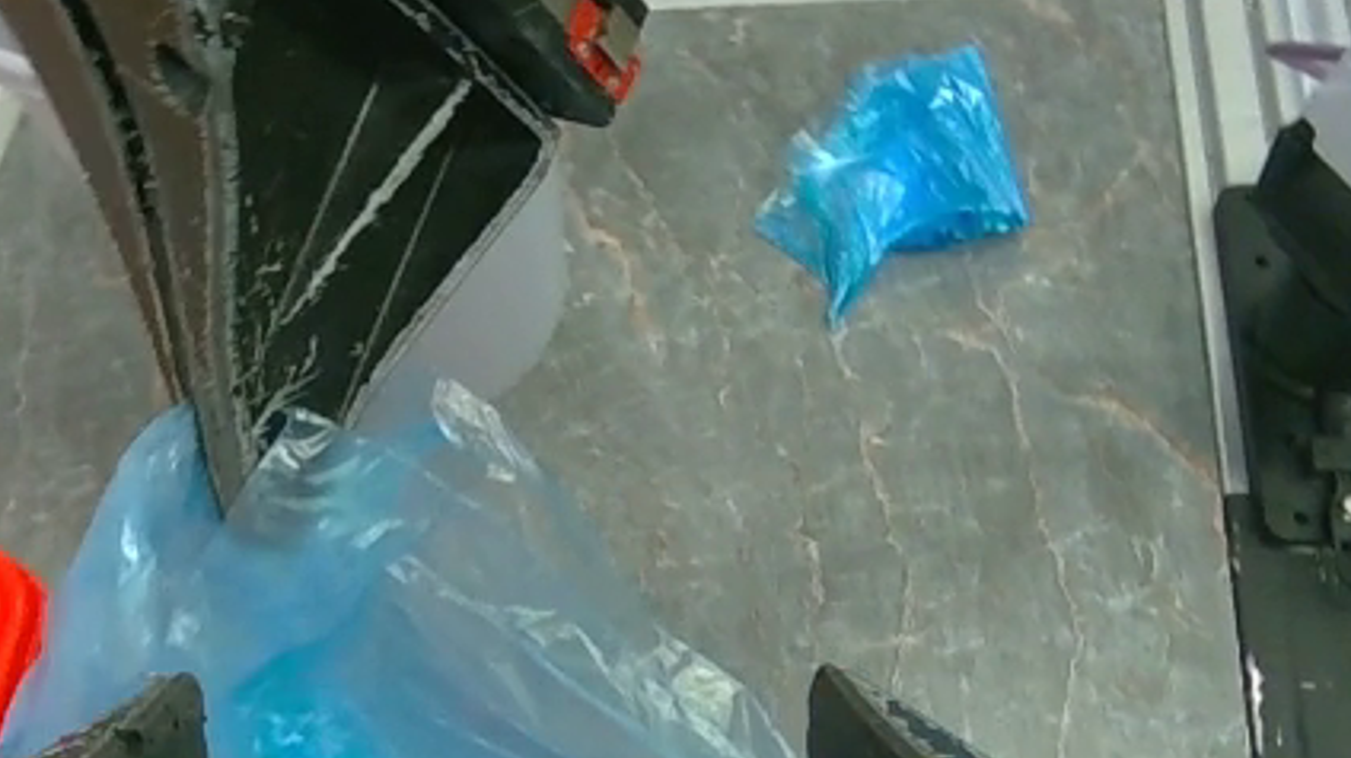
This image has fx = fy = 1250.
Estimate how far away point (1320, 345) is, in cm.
53.4
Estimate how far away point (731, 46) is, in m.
0.74
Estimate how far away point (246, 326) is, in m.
0.18
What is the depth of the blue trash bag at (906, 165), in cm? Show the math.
Actual size ≈ 13.3 cm
Opposite edges: (765, 237), (998, 120)
Apparent size = √((998 - 765)² + (237 - 120)²) = 261 px
Distance from the camera = focal length · actual size / apparent size = 1250 · 13.3 / 261 = 63.7 cm
